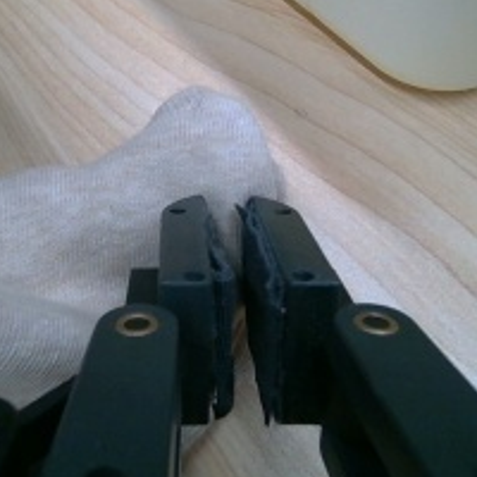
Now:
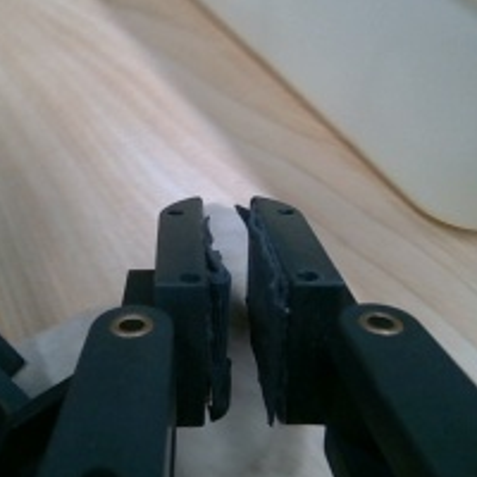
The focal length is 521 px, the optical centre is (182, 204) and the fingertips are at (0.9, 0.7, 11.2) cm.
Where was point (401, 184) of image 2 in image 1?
[363, 49]
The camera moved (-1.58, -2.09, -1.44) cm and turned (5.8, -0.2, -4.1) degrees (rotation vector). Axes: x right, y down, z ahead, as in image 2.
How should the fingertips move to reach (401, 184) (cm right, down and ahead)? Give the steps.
In image 1: (363, 49)
Lens distortion: small
Without the rotation = (363, 49) rotated by (-5.8, 0.2, 4.1) degrees = (369, 118)
Shift in y = 118 - 184 = -66 px
Pixels from centre = 118 - 204 = -86 px
Depth = (focal length * move down - pixels from centre * move ahead) / shift = (521 * (-2.09) - (-86) * (-1.44)) / (-66) = (-1088.89 - 123.84) / (-66) = -1212.73 / (-66) = 18.4 cm
Right of the camera = (x - centre x) * depth / focal length = (401 - 182) * 18.4 / 521 = 7.7 cm
Down from the camera = (y - centre y) * depth / focal length = (184 - 204) * 18.4 / 521 = -0.7 cm
Offset = (right, down, depth) - fingertips = (7.7, -0.7, 18.4) - (0.9, 0.7, 11.2) = (6.8, -1.4, 7.2) cm
Would the fingertips close on that exact spot? no
